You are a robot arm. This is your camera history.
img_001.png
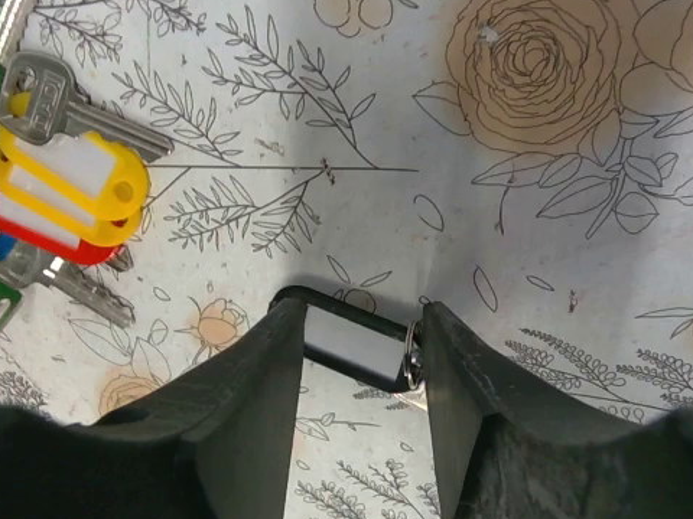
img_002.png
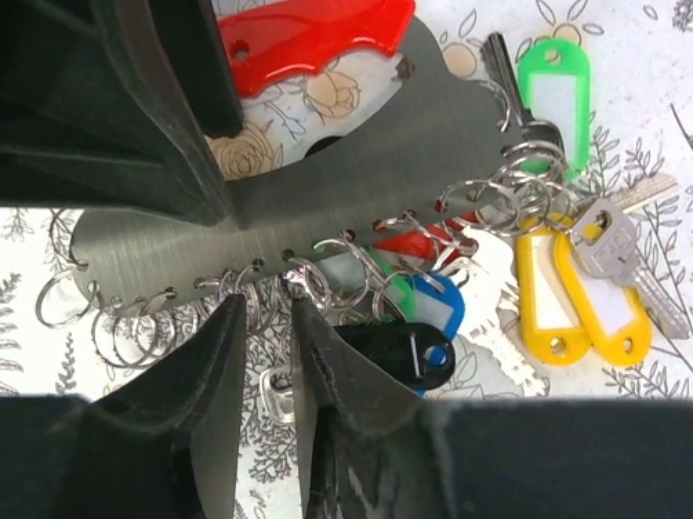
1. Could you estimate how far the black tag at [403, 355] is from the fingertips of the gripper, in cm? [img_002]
4.6 centimeters
